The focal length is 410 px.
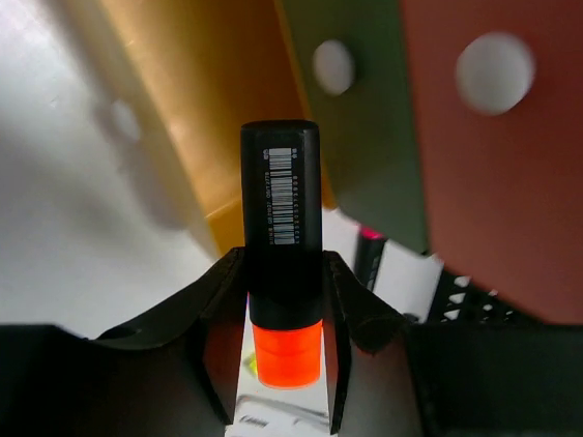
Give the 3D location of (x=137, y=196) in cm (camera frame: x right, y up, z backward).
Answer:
(-9.6, 1.4, -25.5)

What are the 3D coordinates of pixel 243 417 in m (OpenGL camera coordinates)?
(-0.042, -0.178, -0.365)

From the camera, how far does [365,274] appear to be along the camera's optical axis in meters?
0.385

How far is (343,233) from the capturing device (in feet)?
1.198

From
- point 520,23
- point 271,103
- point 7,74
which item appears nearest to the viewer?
point 520,23

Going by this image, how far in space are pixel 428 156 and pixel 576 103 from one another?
0.059 metres

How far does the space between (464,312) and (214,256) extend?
343 mm

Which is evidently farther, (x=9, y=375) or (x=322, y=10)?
(x=322, y=10)

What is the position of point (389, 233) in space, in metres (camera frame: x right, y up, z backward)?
(0.050, -0.008, -0.207)

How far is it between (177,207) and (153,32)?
4.15 inches

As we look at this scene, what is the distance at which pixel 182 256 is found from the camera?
0.938ft

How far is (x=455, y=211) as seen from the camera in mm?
158

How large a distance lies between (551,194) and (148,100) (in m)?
0.158

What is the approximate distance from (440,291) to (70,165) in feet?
1.334

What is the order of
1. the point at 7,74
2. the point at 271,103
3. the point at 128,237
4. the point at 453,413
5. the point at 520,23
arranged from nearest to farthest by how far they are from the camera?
the point at 453,413, the point at 520,23, the point at 7,74, the point at 128,237, the point at 271,103

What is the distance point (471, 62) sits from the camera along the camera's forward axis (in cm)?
11.5

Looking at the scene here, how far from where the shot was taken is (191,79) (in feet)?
0.819

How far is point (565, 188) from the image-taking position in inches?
4.48

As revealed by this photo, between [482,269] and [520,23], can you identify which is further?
[482,269]

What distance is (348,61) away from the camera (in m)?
0.163

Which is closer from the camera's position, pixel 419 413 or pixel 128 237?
pixel 419 413

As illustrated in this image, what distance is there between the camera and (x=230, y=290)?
107mm

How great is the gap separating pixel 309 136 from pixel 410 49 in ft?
0.155
